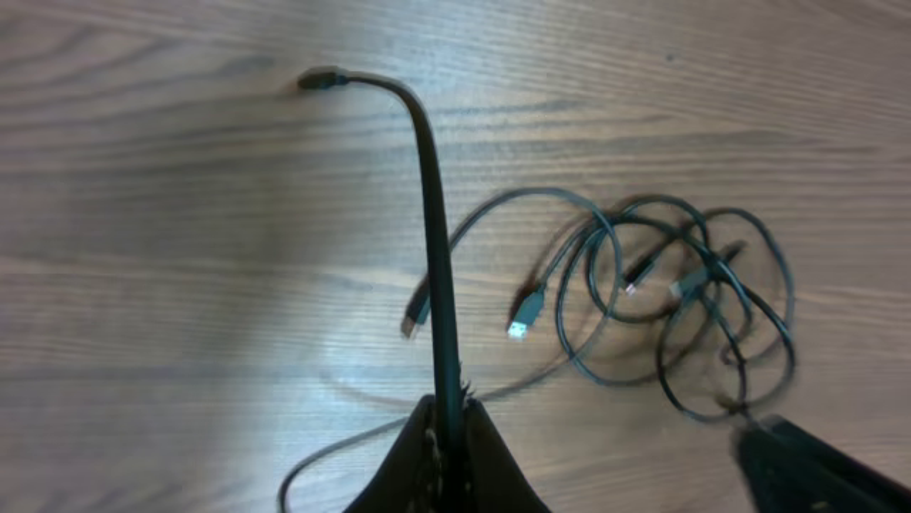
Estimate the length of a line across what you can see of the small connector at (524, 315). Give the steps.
Physical size ≈ 4.0 cm
Edges: (512, 336), (541, 290)
Size in the image = √((541 − 512)² + (336 − 290)²) = 54 px
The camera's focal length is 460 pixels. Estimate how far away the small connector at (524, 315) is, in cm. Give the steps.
Depth = focal length × physical size / size in the image = 460 × 4.0 / 54 = 34.1 cm
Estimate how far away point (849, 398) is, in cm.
45.2
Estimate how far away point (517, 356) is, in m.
0.348
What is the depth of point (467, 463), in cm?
6.7
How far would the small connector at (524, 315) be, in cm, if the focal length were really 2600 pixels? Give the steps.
Depth = focal length × physical size / size in the image = 2600 × 4.0 / 54 = 192.6 cm
